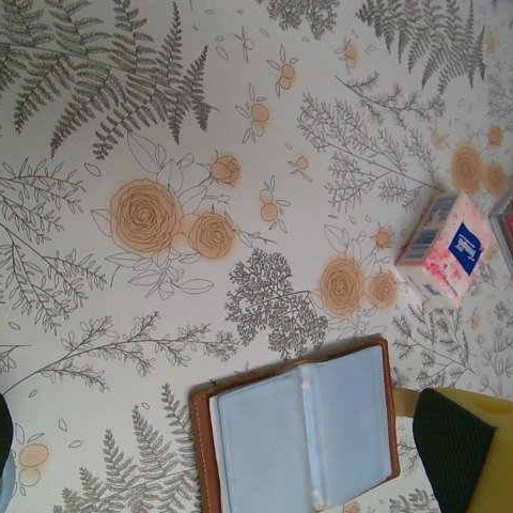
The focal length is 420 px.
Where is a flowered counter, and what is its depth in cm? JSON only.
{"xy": [19, 214], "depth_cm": 19.5}
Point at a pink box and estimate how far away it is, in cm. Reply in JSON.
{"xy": [448, 249], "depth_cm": 29.6}
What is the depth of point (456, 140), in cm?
34.7
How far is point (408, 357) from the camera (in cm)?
31.9
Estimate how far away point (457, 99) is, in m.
0.347
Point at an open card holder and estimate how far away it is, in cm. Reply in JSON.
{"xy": [301, 422], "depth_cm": 25.8}
